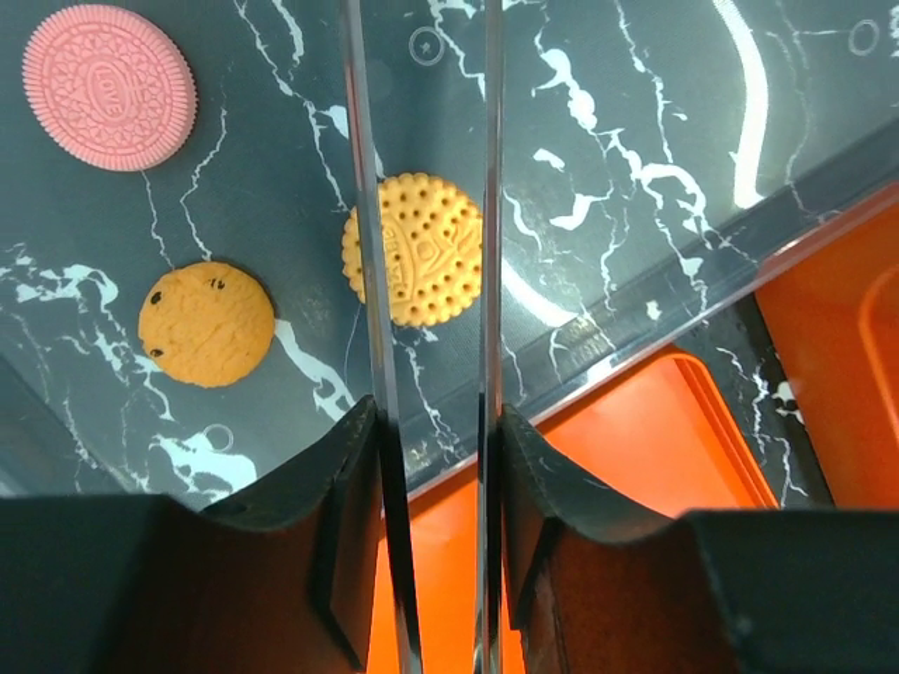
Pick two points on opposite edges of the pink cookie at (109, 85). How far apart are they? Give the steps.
Physical size: about 4.5 cm
Edges: (55, 141), (162, 33)
Apparent size = sqrt((162 - 55)^2 + (141 - 33)^2) = 152 px
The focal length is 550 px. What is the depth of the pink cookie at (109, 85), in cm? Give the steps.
Depth = focal length * physical size / apparent size = 550 * 4.5 / 152 = 16.3 cm
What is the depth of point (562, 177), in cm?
18.7
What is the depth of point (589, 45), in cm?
17.6
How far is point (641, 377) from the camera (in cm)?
20.9
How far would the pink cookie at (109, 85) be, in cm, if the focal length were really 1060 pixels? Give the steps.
Depth = focal length * physical size / apparent size = 1060 * 4.5 / 152 = 31.4 cm
